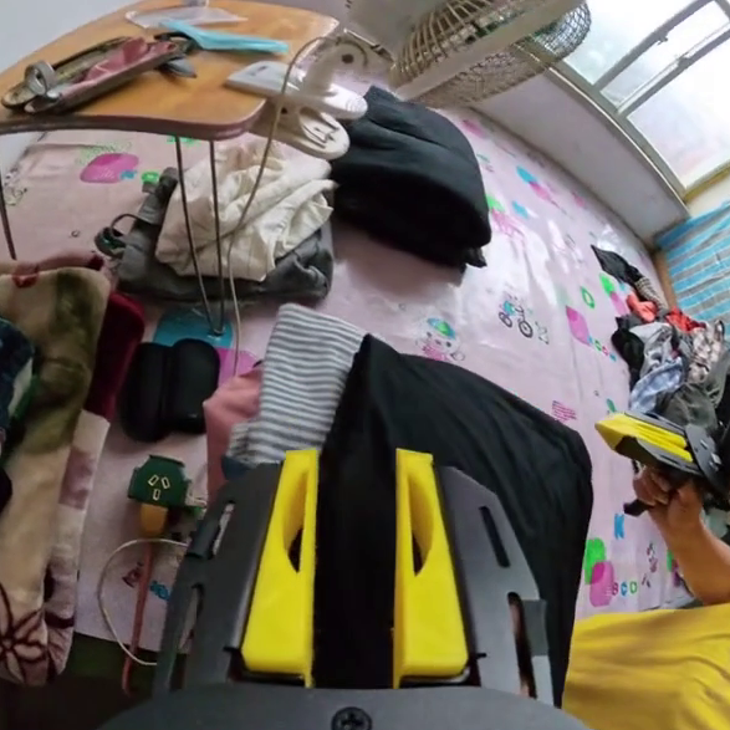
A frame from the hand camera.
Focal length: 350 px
From this vantage point, how far off is point (175, 554)? Roughly is fine.
Looks like 50cm.

Given 40cm, is point (347, 517) nearer the camera than that? Return a boolean.
true

Q: distance between point (322, 289) and point (347, 517)? Roughly is fine.
Straight line: 69cm.

Which sits in front relative to the camera, point (297, 356) or point (134, 297)?
Point (297, 356) is the nearer one.

What is the depth value of point (322, 289)? Roughly is fine.
It's about 84cm away.

